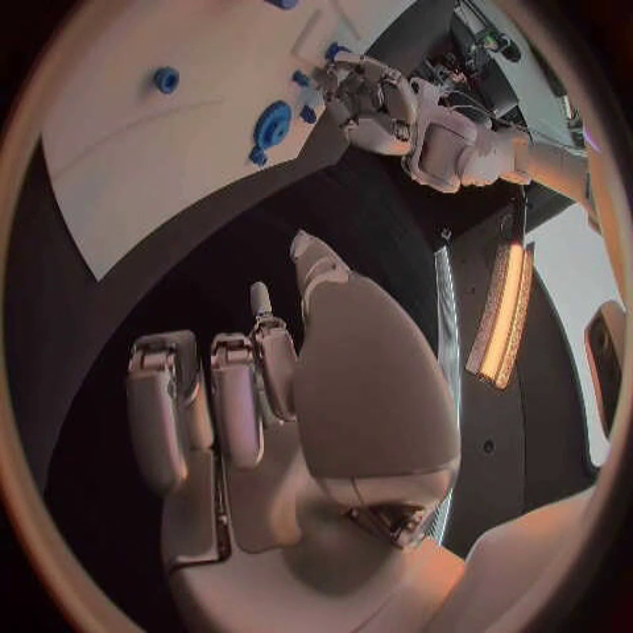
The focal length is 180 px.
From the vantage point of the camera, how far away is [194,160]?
0.134 meters

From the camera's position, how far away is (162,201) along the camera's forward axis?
0.133 meters

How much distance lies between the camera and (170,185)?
5.08 inches

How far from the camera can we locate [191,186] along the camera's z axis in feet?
0.521

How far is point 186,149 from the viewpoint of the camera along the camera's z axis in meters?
0.115

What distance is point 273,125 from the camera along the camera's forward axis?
176mm

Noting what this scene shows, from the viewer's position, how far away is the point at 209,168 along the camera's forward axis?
0.532ft

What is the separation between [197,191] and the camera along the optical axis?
173 millimetres
